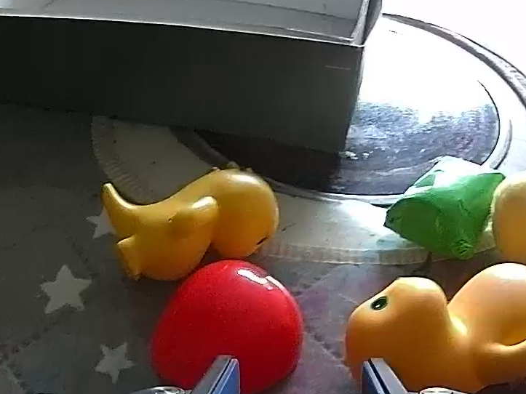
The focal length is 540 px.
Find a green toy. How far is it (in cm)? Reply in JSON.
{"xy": [443, 211], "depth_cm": 23.9}
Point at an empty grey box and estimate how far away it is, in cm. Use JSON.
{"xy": [153, 55], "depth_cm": 27.3}
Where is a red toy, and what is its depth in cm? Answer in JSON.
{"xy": [230, 328], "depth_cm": 18.9}
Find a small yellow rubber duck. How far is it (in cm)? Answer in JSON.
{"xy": [193, 226], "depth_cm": 20.7}
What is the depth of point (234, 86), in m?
0.281
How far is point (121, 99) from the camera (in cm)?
29.8
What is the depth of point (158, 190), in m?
0.270
